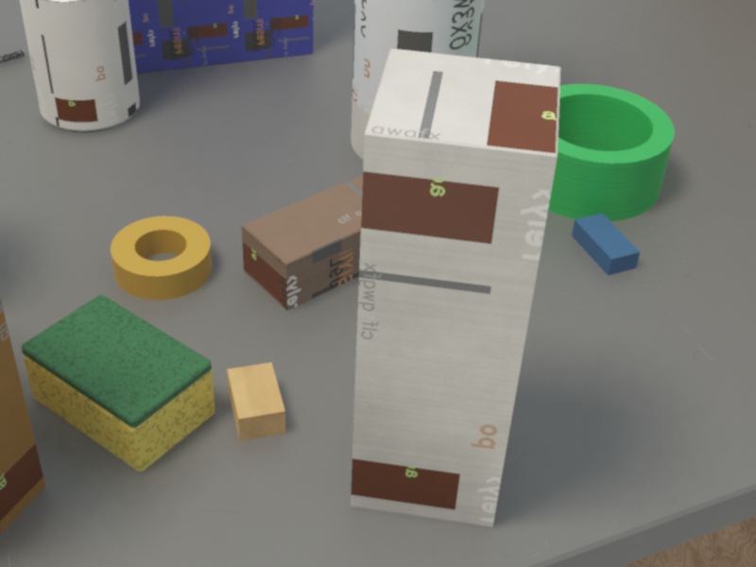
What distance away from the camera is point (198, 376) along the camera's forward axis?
0.557 metres

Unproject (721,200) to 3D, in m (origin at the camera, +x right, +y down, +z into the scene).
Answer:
(0.244, -0.059, 0.764)

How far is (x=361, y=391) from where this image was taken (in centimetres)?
48.9

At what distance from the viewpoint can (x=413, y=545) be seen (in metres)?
0.526

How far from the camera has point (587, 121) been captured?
792 mm

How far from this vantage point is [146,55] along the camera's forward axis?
2.824 feet

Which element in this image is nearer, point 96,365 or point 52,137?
point 96,365

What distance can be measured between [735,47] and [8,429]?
2.350 feet

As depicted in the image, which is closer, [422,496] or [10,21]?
[422,496]

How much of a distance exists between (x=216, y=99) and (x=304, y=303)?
0.833 feet

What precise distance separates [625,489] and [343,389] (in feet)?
0.530

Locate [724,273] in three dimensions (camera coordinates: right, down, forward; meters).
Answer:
(0.225, -0.006, 0.700)

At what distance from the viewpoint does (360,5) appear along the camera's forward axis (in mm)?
719

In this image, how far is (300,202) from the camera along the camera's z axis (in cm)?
67.8

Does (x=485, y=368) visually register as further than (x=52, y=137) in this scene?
No

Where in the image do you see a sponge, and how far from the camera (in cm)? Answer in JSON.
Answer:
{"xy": [120, 381], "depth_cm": 54.8}

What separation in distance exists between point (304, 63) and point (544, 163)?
528 millimetres

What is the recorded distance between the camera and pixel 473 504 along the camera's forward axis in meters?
0.526
